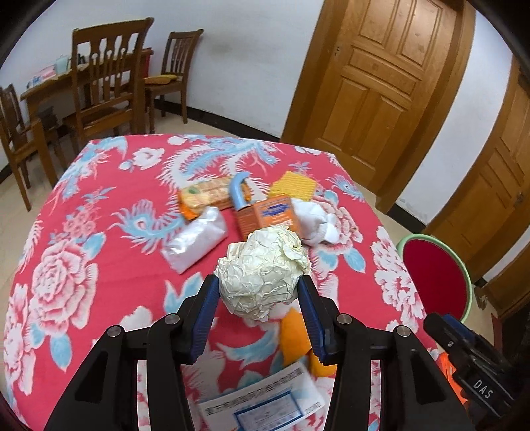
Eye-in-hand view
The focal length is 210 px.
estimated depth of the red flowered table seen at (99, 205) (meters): 0.212
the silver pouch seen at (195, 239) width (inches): 1.3
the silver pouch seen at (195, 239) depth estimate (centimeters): 18.6
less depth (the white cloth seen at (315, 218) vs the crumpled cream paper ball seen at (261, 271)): crumpled cream paper ball
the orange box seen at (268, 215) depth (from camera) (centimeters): 18.8
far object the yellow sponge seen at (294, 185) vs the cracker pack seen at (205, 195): yellow sponge
